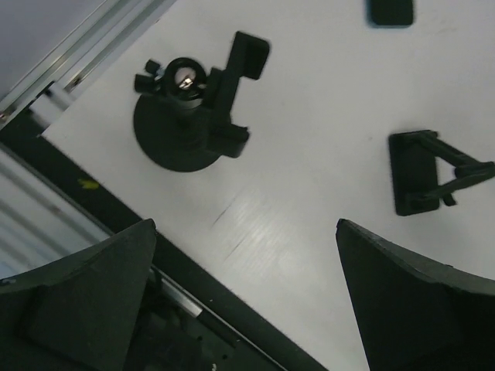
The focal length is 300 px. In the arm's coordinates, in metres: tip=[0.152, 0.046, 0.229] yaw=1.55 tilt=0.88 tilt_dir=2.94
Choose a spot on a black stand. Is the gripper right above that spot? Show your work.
Black stand: pixel (184, 129)
Where the gripper would land: (208, 199)
Offset right in the picture ≈ -0.028 m
Offset up in the picture ≈ 0.079 m
Picture right, in the arm's axes = (cos(yaw), sin(yaw)) = (cos(1.55), sin(1.55)) = (0.021, 1.000)
Picture up, in the arm's axes = (-sin(yaw), cos(yaw)) = (-1.000, 0.021)
Move = offset right · picture right + offset up · picture up = -0.028 · (0.021, 1.000) + 0.079 · (-1.000, 0.021) = (-0.080, -0.026) m
Target = tip + move = (0.152, 0.046) + (-0.080, -0.026) = (0.072, 0.020) m
Length of the move = √((-0.080)² + (-0.026)²) = 0.084 m
Lined up (within 0.02 m)? 0.084 ≥ 0.02, so no
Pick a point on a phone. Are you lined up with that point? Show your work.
Phone: pixel (385, 13)
Where the gripper would land: (208, 199)
Offset right in the picture ≈ 0.229 m
Offset up in the picture ≈ 0.240 m
Picture right, in the arm's axes = (cos(yaw), sin(yaw)) = (cos(1.55), sin(1.55)) = (0.021, 1.000)
Picture up, in the arm's axes = (-sin(yaw), cos(yaw)) = (-1.000, 0.021)
Move = offset right · picture right + offset up · picture up = 0.229 · (0.021, 1.000) + 0.240 · (-1.000, 0.021) = (-0.235, 0.234) m
Target = tip + move = (0.152, 0.046) + (-0.235, 0.234) = (-0.083, 0.280) m
Length of the move = √((-0.235)² + 0.234²) = 0.332 m
Lined up (within 0.02 m)? 0.332 ≥ 0.02, so no
